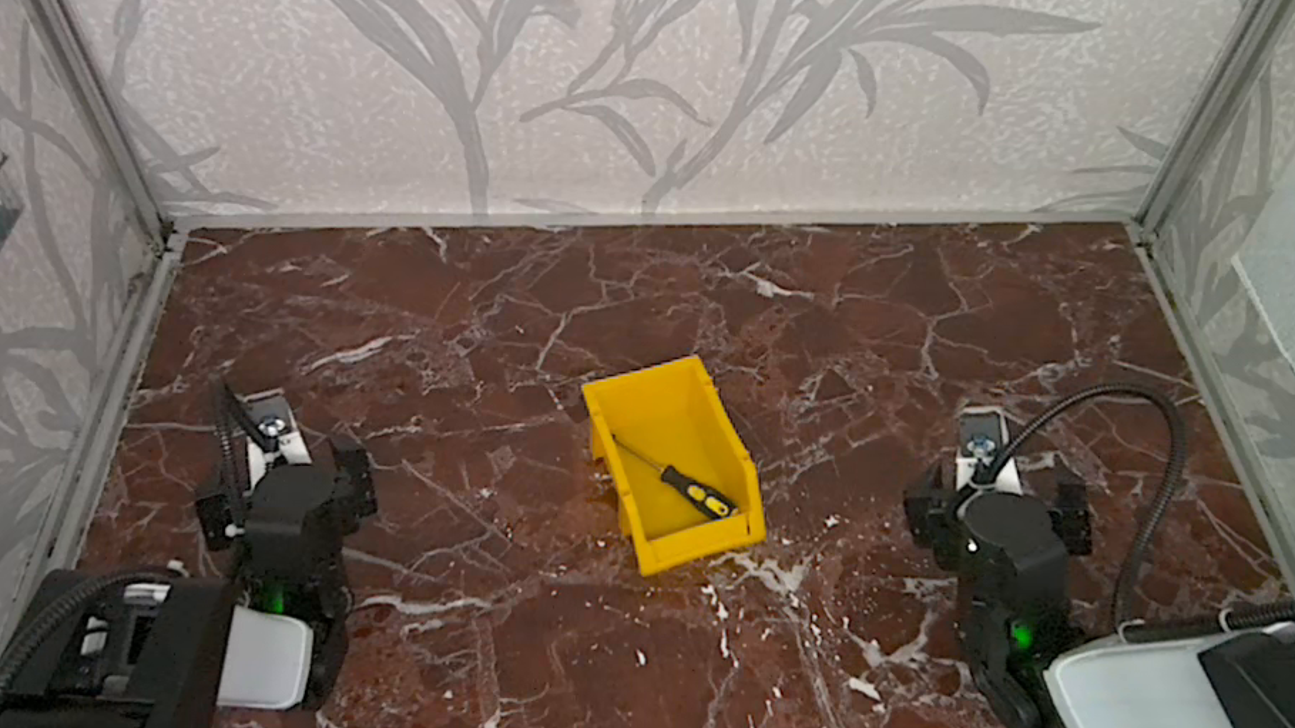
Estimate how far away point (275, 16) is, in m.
1.06
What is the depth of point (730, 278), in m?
1.18
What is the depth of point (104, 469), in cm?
103.5
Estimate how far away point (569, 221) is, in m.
1.25
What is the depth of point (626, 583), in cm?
95.0
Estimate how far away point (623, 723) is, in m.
0.87
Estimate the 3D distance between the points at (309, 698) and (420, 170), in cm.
67.2
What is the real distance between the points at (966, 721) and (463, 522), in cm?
47.4
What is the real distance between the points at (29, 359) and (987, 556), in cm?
89.4
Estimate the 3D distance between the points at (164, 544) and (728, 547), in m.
0.53
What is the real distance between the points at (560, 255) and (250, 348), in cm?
35.6
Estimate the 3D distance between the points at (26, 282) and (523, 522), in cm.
54.2
